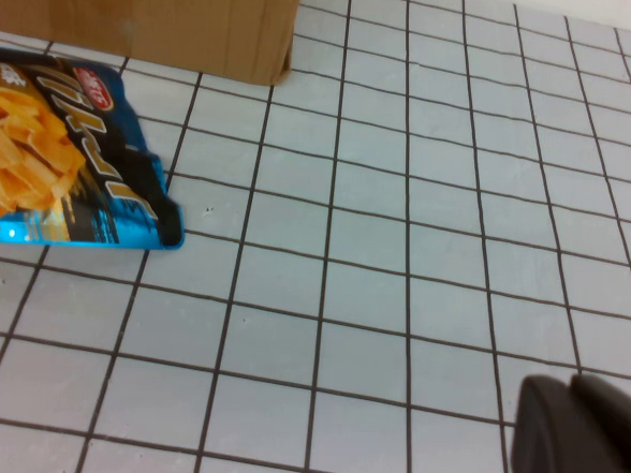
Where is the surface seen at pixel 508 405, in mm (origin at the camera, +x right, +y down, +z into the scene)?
(99, 87, 337)

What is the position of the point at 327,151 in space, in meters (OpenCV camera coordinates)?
(0.008, -0.055, 0.421)

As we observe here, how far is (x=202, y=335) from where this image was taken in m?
0.323

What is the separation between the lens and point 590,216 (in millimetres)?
437

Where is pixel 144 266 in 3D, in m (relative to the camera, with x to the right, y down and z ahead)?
(-0.089, 0.016, 0.339)

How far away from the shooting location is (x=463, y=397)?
1.097 ft

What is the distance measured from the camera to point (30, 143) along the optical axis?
31.3cm

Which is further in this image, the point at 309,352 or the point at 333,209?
the point at 333,209

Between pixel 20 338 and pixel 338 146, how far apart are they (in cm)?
22.3

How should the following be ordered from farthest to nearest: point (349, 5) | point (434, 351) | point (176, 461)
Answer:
point (349, 5) → point (434, 351) → point (176, 461)

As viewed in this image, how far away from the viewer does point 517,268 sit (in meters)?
0.395

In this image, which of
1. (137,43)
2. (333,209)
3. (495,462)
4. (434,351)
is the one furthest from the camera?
(137,43)

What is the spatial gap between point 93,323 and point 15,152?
88mm

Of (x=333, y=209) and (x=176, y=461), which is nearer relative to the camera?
(x=176, y=461)

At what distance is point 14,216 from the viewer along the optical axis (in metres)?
0.298

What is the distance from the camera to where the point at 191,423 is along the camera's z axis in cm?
29.5

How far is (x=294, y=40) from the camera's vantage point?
48.4 centimetres

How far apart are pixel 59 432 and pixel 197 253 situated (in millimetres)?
114

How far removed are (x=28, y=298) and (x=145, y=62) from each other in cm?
18.9

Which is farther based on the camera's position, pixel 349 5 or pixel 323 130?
pixel 349 5

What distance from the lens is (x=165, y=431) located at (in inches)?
11.45

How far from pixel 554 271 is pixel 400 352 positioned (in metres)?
0.122
